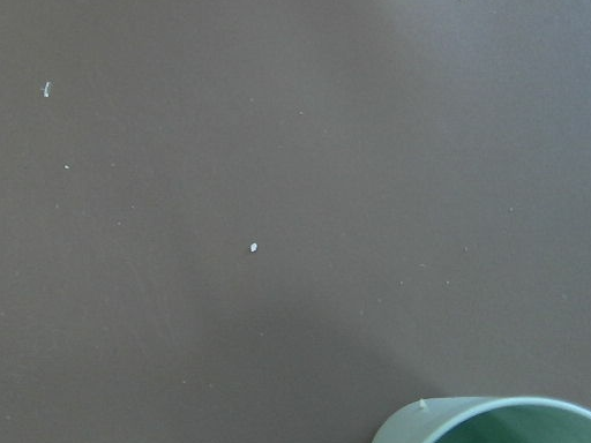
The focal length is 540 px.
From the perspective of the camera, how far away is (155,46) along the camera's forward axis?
9.47 inches

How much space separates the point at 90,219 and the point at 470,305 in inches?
6.36

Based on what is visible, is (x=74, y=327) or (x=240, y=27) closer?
(x=74, y=327)

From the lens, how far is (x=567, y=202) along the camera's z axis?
0.23 m

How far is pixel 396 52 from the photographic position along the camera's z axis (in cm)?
24.4

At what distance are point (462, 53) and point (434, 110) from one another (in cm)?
3.1

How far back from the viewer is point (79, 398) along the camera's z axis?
20.9 centimetres

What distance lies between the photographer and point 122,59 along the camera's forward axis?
239mm

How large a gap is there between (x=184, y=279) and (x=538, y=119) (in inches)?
6.69

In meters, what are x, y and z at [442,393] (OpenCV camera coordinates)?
(0.059, 0.069, 0.214)

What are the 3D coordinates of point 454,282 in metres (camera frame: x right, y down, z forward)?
(0.066, 0.025, 0.223)

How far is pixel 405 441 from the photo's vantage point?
17.2 cm

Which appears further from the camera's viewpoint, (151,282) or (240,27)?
(240,27)

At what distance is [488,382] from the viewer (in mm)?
215

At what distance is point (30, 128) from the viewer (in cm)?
23.1

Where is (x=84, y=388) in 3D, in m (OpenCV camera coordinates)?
(-0.083, 0.065, 0.210)

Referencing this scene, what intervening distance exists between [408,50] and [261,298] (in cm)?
12.9

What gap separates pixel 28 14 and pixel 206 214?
0.403ft

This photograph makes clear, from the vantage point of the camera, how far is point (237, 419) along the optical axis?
209mm

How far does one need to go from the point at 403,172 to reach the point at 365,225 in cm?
2.9
